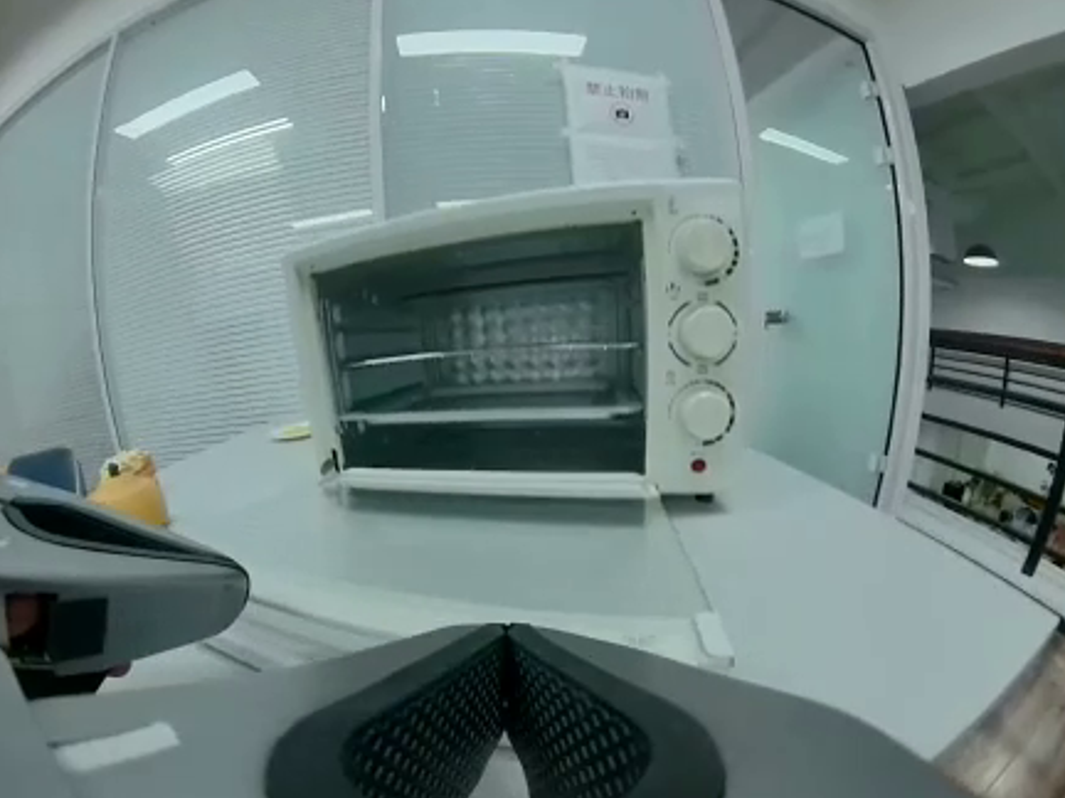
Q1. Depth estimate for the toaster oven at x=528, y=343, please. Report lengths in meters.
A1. 0.517

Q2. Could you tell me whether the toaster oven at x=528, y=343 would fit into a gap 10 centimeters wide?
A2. No

